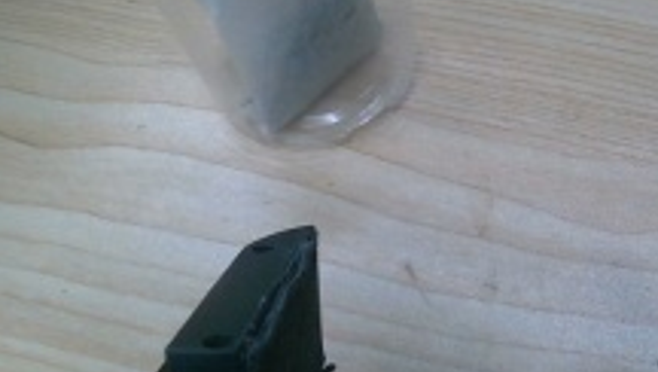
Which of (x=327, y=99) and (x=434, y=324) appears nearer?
(x=434, y=324)

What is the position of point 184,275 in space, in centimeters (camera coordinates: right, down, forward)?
(-2.9, 1.9, 14.2)

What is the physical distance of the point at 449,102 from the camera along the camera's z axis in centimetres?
15.4

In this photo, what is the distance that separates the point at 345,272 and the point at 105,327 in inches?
1.93

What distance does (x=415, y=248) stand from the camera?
0.135 meters

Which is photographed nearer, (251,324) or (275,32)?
(251,324)

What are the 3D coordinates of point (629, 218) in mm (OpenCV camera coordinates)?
(62, 6, 128)

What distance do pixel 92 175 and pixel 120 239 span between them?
0.79 inches

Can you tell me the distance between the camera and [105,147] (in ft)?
0.545

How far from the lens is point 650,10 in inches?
6.19

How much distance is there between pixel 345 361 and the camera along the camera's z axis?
12.5cm

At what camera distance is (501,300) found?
0.124 meters

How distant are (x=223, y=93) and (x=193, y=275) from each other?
0.039m

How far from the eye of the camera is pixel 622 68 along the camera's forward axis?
5.87 inches

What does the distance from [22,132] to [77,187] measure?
0.025 m

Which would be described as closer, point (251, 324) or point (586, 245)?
point (251, 324)

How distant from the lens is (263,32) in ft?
0.429

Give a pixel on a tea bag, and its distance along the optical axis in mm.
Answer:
[281, 4], 128 mm
